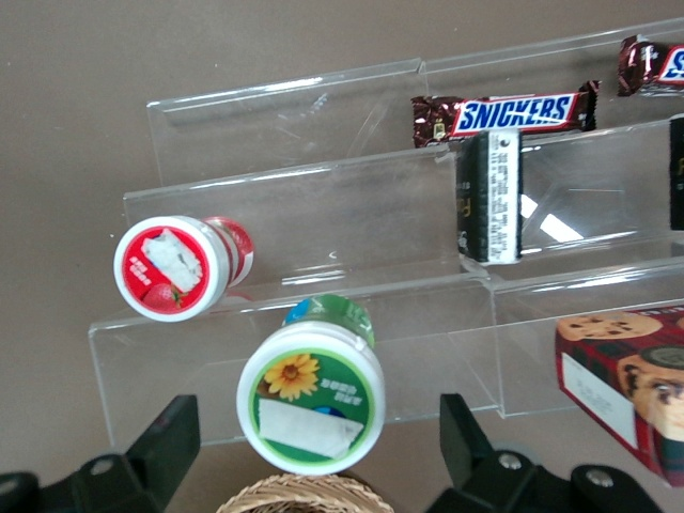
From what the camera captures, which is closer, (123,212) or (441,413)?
(441,413)

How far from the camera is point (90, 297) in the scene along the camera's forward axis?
1.265 feet

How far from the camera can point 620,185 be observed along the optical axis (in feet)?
1.044

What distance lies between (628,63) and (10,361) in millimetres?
604

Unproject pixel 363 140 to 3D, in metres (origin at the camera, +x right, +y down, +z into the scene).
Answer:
(0.015, -0.103, 0.364)

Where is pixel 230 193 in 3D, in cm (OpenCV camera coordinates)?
(-8.3, -4.5, 29.1)

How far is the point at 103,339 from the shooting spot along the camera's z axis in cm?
23.3

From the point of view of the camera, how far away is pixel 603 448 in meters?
0.386

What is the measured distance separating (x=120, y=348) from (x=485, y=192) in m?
0.226

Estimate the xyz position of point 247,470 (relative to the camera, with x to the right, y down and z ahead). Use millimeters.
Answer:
(-97, 208, 398)

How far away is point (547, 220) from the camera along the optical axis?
343 millimetres

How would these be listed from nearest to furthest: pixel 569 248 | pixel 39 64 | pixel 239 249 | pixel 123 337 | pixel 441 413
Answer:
pixel 441 413
pixel 123 337
pixel 239 249
pixel 569 248
pixel 39 64

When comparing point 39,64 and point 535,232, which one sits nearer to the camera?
point 535,232

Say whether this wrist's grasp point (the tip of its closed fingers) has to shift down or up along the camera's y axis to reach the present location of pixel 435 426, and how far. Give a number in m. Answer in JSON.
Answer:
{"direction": "down", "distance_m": 0.109}

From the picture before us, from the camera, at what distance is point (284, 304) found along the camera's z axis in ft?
0.781

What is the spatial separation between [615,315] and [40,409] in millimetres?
493

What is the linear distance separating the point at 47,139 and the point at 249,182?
0.746 ft

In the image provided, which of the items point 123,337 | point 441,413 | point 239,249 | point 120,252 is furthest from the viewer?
point 239,249

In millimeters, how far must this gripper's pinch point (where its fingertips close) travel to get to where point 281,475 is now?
293

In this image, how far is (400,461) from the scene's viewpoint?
39.4 cm

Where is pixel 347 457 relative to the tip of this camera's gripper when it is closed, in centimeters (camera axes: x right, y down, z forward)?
(1.0, 1.9, -0.7)

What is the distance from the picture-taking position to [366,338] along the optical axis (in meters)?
0.177

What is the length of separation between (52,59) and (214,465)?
0.404 meters

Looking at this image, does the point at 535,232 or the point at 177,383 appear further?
the point at 535,232

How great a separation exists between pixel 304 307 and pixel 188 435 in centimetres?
8.4

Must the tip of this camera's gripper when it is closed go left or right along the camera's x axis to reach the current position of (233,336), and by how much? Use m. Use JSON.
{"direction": "left", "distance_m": 0.057}

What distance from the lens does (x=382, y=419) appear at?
5.79 inches
